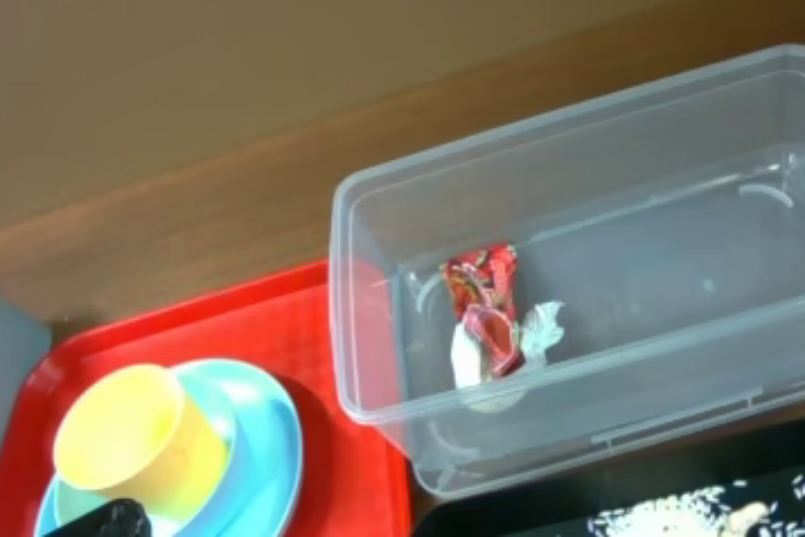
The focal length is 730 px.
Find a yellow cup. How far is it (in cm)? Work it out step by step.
Pixel: (140, 450)
Opposite edges: (68, 412), (225, 461)
Span in pixels = sqrt((225 - 68)^2 + (461 - 412)^2) = 164 px
Physical span ≈ 9.3 cm
Distance = focal length * physical span / span in pixels = 730 * 9.3 / 164 = 41.4 cm
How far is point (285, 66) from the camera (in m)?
0.649
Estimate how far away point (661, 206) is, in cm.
52.5
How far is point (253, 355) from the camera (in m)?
0.534
